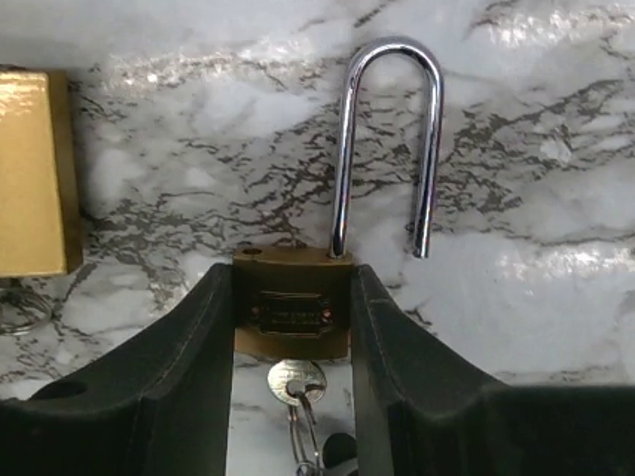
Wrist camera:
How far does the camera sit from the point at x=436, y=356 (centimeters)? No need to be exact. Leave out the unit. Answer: 9
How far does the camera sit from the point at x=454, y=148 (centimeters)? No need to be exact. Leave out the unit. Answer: 14
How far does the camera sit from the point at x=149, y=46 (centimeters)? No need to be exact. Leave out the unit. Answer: 14
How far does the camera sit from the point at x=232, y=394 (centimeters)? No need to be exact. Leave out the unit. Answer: 11
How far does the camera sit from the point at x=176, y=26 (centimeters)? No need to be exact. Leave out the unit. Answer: 14
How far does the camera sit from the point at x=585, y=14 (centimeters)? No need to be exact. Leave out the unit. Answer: 13
